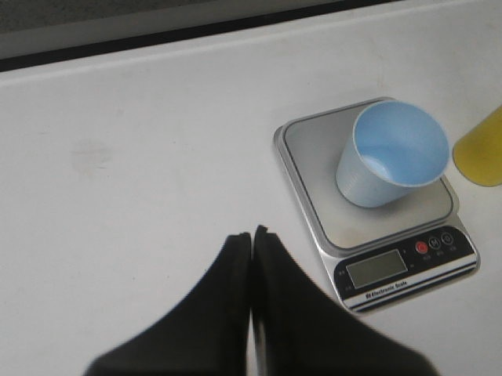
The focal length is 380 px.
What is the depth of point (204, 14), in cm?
45.7
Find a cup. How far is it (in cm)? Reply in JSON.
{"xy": [396, 152], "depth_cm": 34.4}
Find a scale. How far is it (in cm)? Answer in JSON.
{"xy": [393, 251], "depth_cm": 36.1}
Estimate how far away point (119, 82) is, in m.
0.441
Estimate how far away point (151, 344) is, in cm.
6.3
